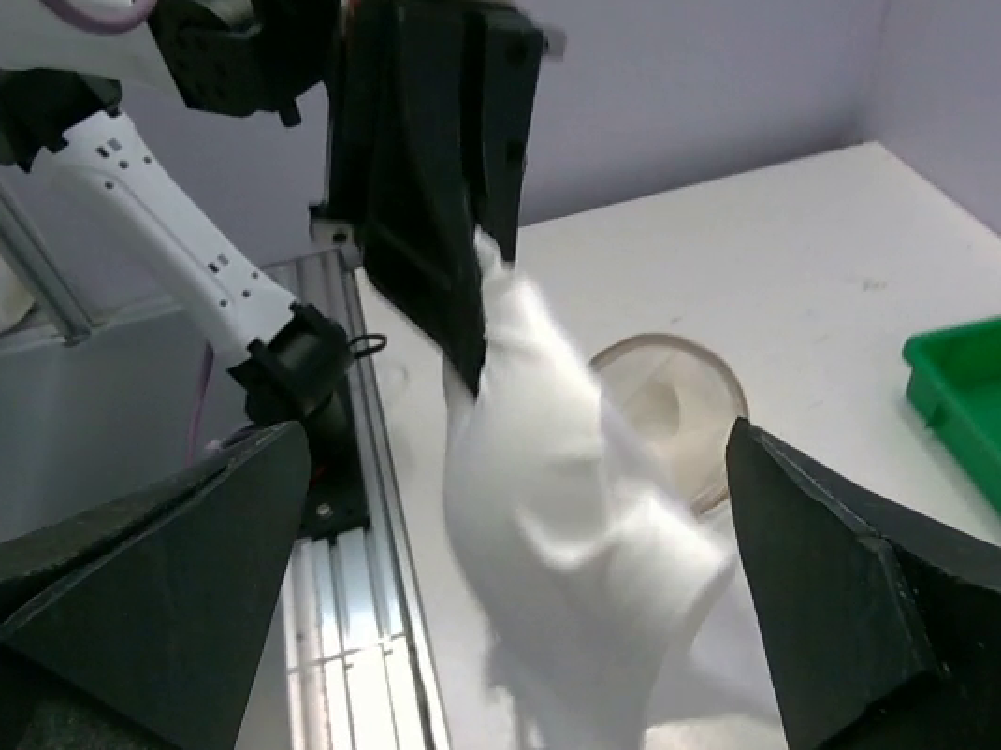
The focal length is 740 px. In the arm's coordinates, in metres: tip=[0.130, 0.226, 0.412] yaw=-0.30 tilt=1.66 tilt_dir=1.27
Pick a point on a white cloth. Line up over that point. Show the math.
White cloth: at (590, 567)
Spot straight below the gripper: (544, 582)
Offset right in the picture: about 0.013 m
Offset up in the picture: about 0.000 m
Picture right, in the arm's axes = (cos(yaw), sin(yaw)) = (cos(-0.30), sin(-0.30)) = (0.955, -0.296)
Picture up, in the arm's axes = (-sin(yaw), cos(yaw)) = (0.296, 0.955)
Move = offset right * picture right + offset up * picture up = 0.013 * (0.955, -0.296) + 0.000 * (0.296, 0.955) = (0.012, -0.004) m
Goal = tip + move = (0.130, 0.226) + (0.012, -0.004) = (0.142, 0.222) m
Distance to move = sqrt(0.012^2 + (-0.004)^2) = 0.013 m
Already lined up (within 0.02 m)? 0.013 < 0.02, so yes
